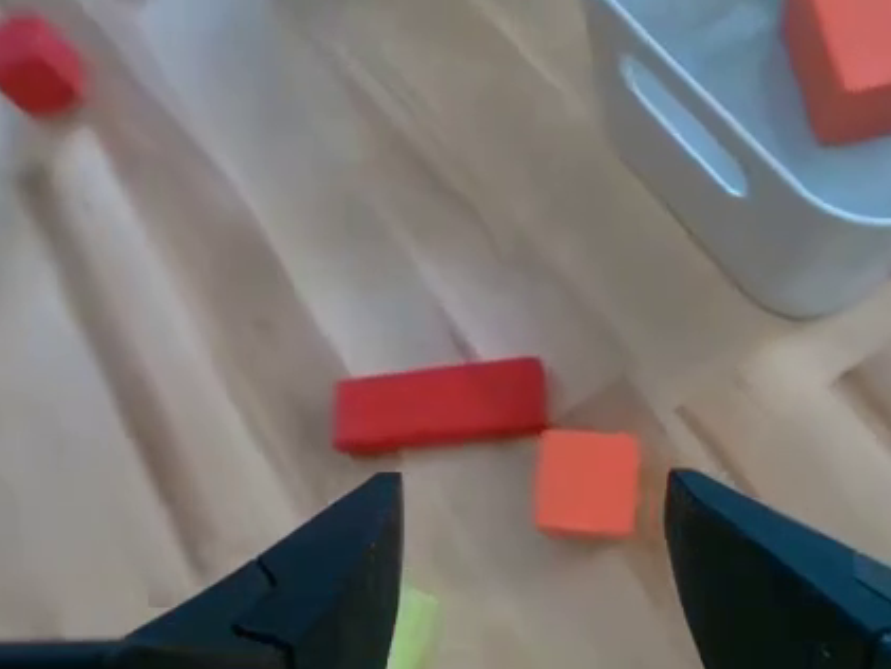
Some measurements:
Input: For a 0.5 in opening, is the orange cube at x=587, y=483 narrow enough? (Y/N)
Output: N
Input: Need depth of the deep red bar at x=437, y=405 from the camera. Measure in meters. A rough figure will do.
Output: 0.24 m
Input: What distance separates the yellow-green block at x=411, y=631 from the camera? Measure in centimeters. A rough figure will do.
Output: 22 cm
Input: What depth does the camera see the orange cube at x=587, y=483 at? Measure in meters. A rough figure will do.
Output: 0.21 m
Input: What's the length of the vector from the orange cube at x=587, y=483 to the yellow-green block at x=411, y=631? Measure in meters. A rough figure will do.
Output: 0.08 m
